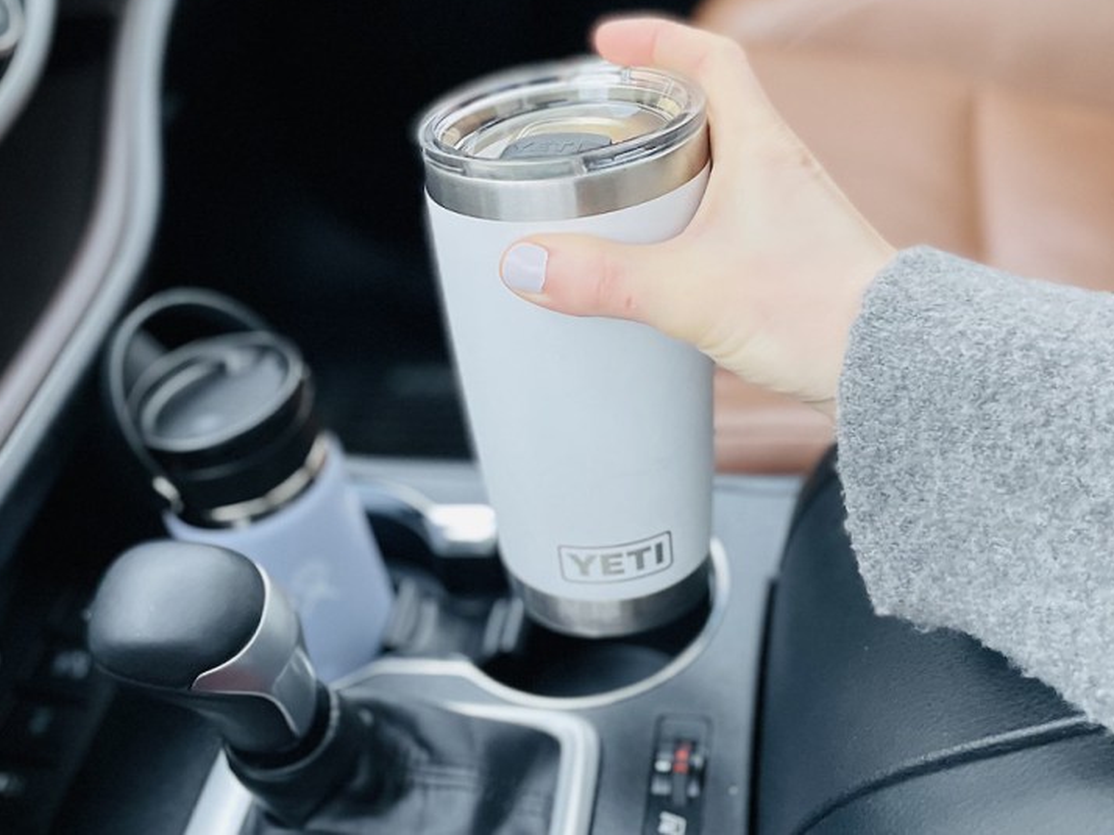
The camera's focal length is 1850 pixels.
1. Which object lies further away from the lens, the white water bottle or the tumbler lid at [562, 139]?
The white water bottle
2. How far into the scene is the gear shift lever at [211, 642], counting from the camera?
23 inches
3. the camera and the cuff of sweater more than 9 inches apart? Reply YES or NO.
YES
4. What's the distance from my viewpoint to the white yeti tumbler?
22 inches
